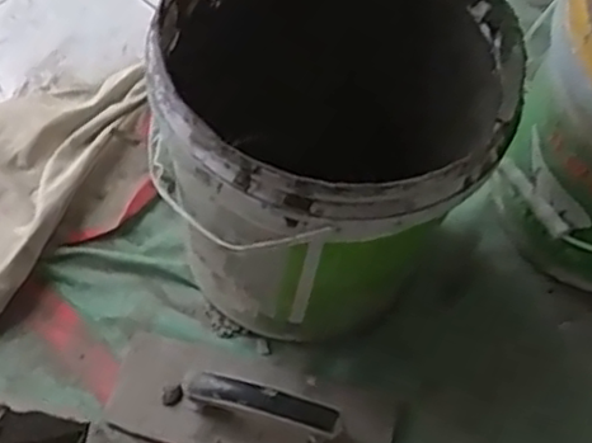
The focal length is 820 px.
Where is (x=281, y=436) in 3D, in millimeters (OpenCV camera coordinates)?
(-16, 228, 884)

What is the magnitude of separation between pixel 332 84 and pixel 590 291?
40.0 centimetres

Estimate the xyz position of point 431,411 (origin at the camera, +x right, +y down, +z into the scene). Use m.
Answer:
(0.148, 0.209, 0.922)

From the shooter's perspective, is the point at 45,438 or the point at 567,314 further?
the point at 567,314

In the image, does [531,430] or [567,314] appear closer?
[531,430]

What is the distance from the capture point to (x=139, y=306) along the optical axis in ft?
3.084

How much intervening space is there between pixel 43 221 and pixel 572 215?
59.1 cm

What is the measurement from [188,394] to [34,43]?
0.579 meters

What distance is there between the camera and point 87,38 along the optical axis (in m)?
1.164

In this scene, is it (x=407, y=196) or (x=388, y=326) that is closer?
(x=407, y=196)

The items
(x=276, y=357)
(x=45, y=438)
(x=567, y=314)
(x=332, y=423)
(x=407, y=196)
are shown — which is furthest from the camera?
(x=567, y=314)

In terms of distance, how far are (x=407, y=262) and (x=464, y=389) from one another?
16.1 centimetres

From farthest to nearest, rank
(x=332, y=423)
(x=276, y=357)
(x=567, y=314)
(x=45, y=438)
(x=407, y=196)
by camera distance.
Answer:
(x=567, y=314), (x=276, y=357), (x=332, y=423), (x=407, y=196), (x=45, y=438)

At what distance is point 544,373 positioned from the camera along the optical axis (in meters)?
0.899

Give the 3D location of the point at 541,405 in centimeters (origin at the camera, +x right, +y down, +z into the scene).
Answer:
(25.8, 19.3, 89.2)

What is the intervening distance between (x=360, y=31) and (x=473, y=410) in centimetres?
42.6

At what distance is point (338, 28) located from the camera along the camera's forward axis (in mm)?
873

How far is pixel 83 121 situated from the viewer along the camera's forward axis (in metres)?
1.052

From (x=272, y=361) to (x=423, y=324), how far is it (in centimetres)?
18.0

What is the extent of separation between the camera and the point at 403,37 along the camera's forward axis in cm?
84.3

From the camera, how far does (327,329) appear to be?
0.933 metres

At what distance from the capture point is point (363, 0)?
847mm

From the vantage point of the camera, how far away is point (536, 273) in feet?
3.315
